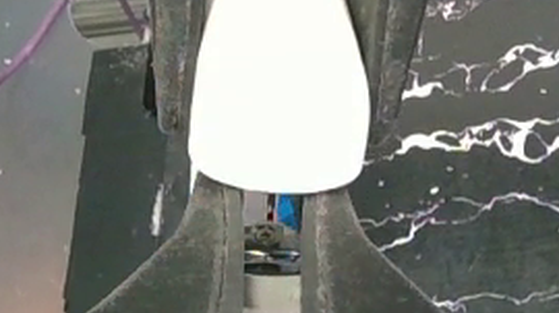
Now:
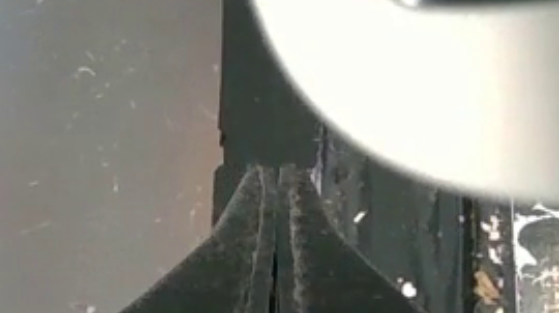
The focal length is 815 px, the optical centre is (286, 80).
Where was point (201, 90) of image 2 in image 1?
[51, 265]
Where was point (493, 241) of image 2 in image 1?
out of view
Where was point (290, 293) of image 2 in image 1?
on the gripper
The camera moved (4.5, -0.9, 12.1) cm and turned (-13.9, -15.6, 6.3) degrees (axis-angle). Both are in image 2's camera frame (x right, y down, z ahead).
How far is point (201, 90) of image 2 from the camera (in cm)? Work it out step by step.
In image 1: (51, 265)
Lens distortion: small
Without the rotation = (51, 265) rotated by (13.9, 15.6, -6.3) degrees = (292, 72)
Disparity in x = 292 - 201 = 91 px
Pixels from centre = 292 - 286 = 6 px
Depth = (focal length * move right - pixels from centre * move ahead) / disparity = (815 * 4.5 - 6 * 12.1) / 91 = (3667.5 - 72.6) / 91 = 3594.9 / 91 = 39.5 cm
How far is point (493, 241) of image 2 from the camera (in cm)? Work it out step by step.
In image 1: out of view, so can't triangulate
Estimated depth ≈ 31.2 cm
